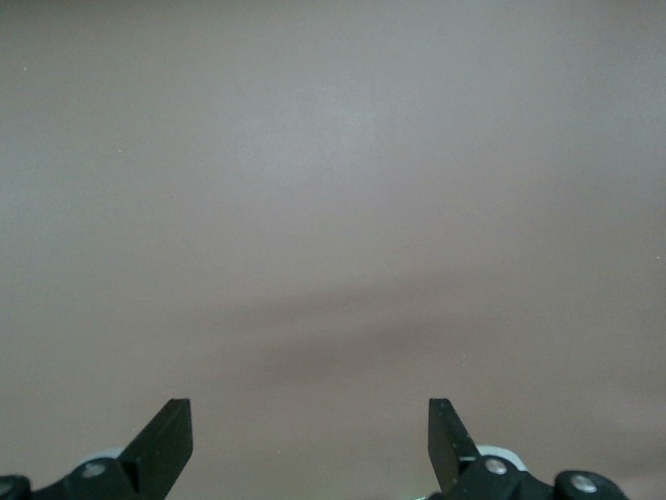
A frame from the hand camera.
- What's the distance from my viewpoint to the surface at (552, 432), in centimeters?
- 67cm
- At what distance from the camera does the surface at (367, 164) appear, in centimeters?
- 60cm
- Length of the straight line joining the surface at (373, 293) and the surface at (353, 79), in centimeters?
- 32cm
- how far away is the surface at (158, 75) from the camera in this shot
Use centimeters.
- 58cm
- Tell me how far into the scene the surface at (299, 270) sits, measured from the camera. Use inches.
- 24in
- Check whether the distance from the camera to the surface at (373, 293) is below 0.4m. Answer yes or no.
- no
